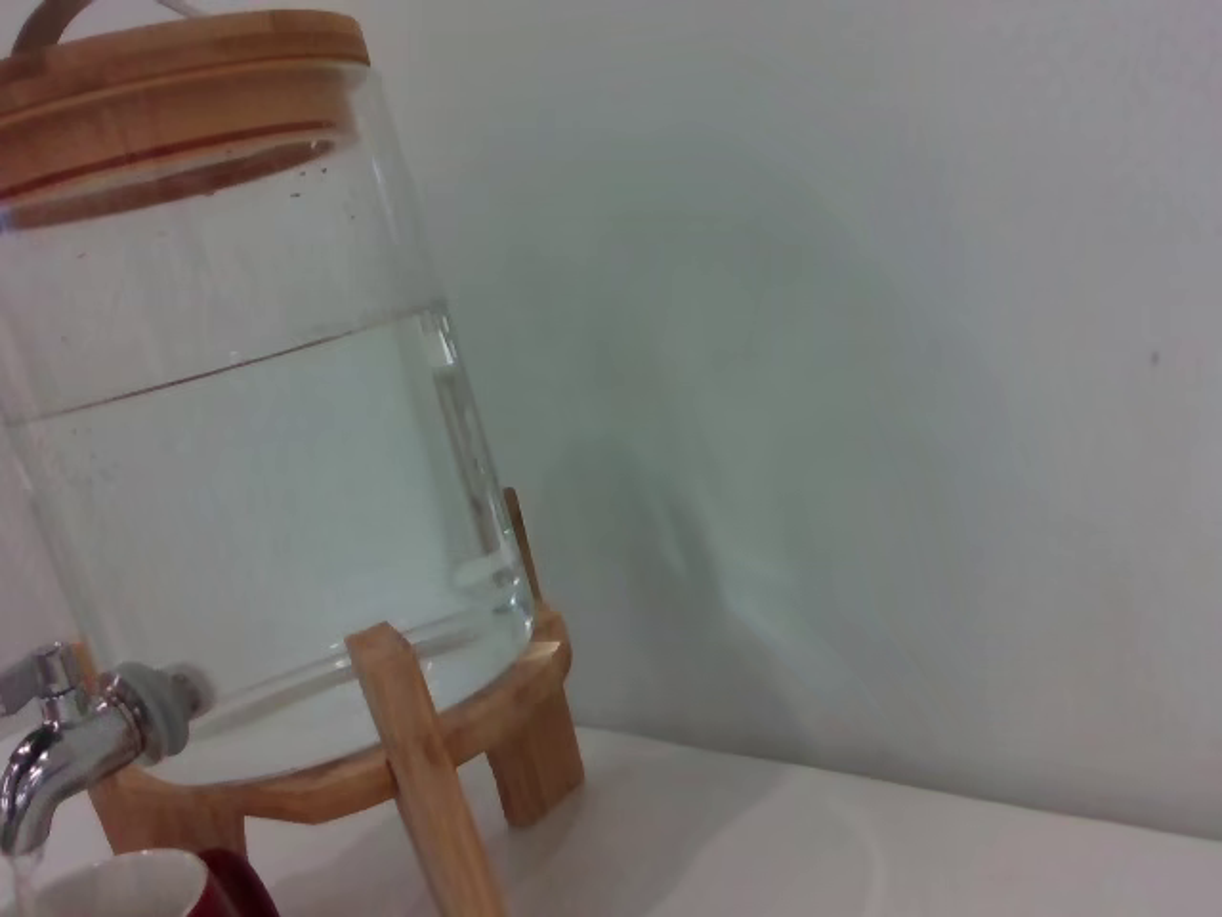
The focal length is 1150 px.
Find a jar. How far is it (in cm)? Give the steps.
Position in the image: (239, 409)
Edge pixels: (17, 452), (451, 325)
Size in the image = √((451 - 17)² + (452 - 325)²) = 452 px
Actual size ≈ 14.0 cm
Depth = focal length × actual size / size in the image = 1150 × 14.0 / 452 = 35.6 cm
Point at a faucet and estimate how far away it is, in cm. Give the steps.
Position in the image: (90, 736)
Edge pixels: (24, 659), (104, 776)
Size in the image = √((104 - 24)² + (776 - 659)²) = 142 px
Actual size ≈ 4.3 cm
Depth = focal length × actual size / size in the image = 1150 × 4.3 / 142 = 34.8 cm
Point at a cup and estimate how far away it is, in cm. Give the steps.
Position in the image: (149, 883)
Edge pixels: (50, 883), (260, 883)
Size in the image = 260 - 50 = 210 px
Actual size ≈ 6.7 cm
Depth = focal length × actual size / size in the image = 1150 × 6.7 / 210 = 36.7 cm
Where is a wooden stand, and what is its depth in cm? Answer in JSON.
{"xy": [516, 725], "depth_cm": 38.6}
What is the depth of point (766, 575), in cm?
48.2
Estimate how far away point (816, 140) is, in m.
0.400
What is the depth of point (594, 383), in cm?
50.8
